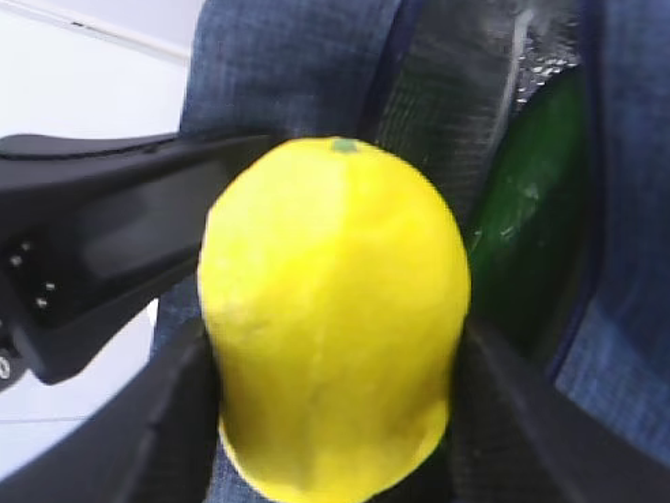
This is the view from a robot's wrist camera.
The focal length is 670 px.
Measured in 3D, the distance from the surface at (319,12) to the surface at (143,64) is 124.0 centimeters.
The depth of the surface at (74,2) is 119.2 centimeters.
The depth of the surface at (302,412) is 10.8 centimeters.
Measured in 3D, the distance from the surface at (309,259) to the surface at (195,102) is 8.4 centimeters.
